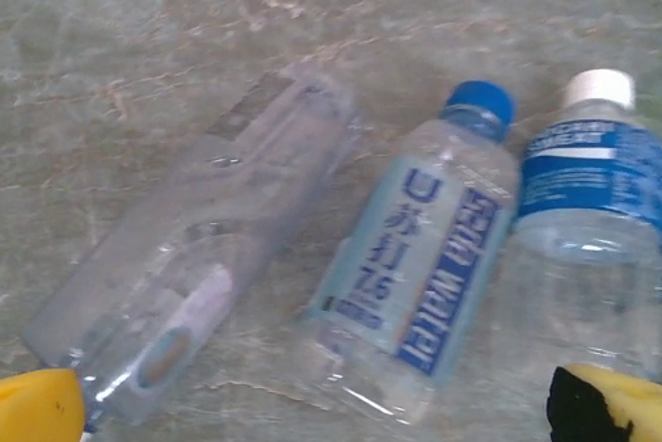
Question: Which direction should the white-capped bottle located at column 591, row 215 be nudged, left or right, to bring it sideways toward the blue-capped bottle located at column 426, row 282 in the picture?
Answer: left

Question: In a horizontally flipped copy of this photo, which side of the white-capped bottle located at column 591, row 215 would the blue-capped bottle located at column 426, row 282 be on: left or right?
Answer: right

